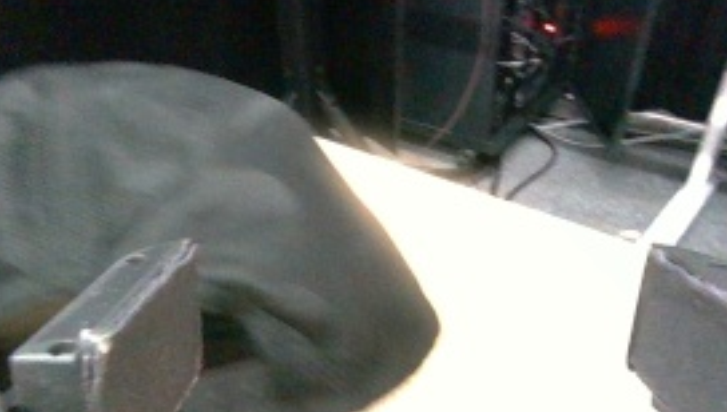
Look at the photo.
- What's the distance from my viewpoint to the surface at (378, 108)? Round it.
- Close to 6 feet.
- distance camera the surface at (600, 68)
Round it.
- It's 6 feet away.
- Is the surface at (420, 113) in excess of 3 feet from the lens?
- Yes.
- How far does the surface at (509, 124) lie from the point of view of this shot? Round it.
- I'd say 6 feet.
